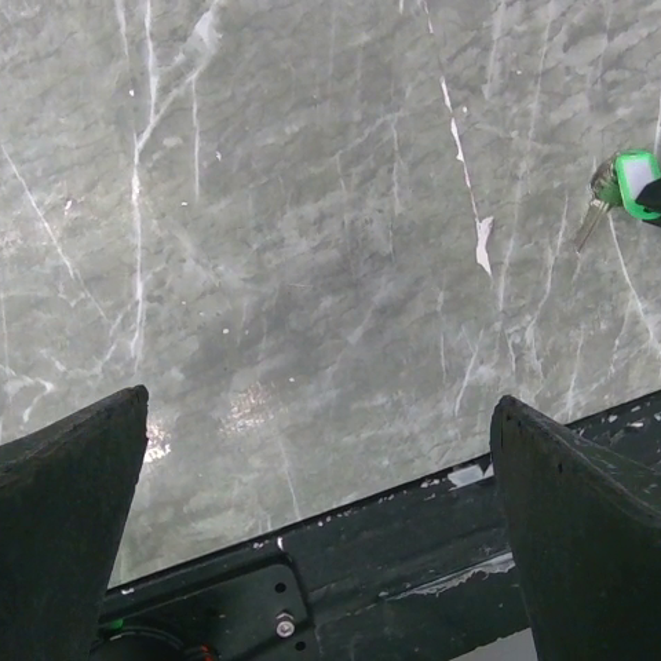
To align with the gripper, the green tag seen at (636, 165) must be shifted in the image frame to the left.
The key seen at (603, 182) is, relative to the gripper in this image, on the right.
